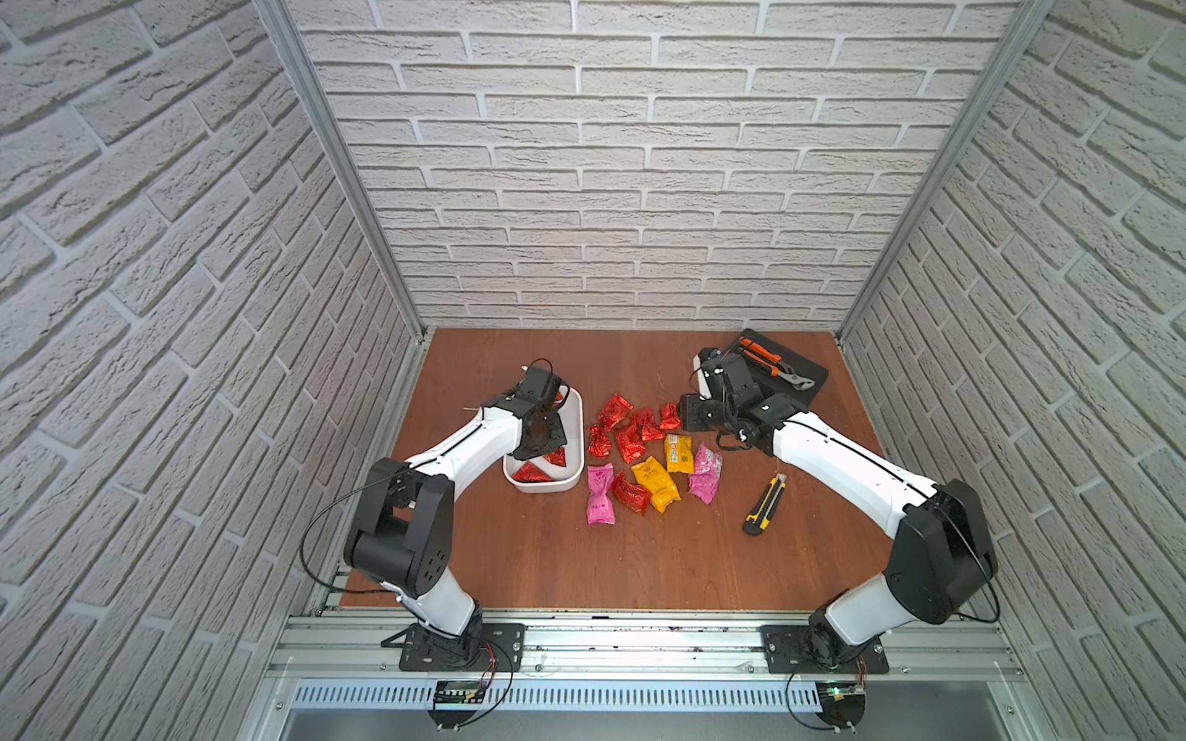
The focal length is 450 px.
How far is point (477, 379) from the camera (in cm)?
113.1
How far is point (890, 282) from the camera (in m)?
1.085
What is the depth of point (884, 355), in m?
1.104
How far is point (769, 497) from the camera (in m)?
0.922
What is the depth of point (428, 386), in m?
1.118
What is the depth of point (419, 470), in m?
0.488
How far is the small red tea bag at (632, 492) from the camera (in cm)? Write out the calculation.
Real span: about 9.2 cm
Endpoints: (615, 476), (648, 509)
Apparent span = sqrt((648 - 615)^2 + (509 - 476)^2) = 47 px
Depth = focal length * real span / apparent span = 450 * 9.2 / 47 = 88.1 cm
